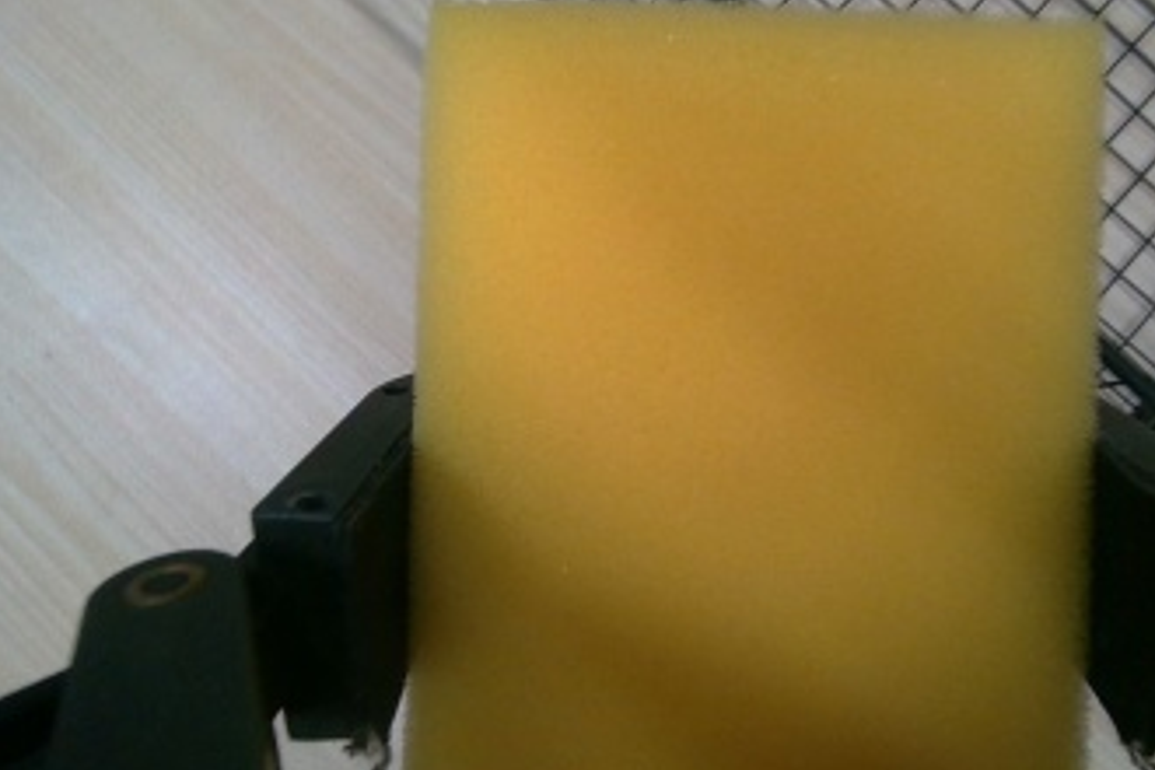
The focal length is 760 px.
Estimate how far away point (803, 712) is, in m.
0.073
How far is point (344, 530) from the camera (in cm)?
6.3
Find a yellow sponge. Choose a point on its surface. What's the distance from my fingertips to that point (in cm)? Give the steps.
Where the fingertips would meet: at (709, 400), depth: about 11.2 cm
Yellow sponge: at (757, 411), depth: about 7.2 cm
Ahead = object depth - fingertip depth = 7.2 - 11.2 = -4.0 cm
Right of the fingertips: about 0.1 cm
Down from the fingertips: about -0.1 cm
Distance = sqrt(ahead^2 + right^2 + down^2) = sqrt((-4.0)^2 + 0.1^2 + (-0.1)^2) = 4.0 cm
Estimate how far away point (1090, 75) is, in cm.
7.2
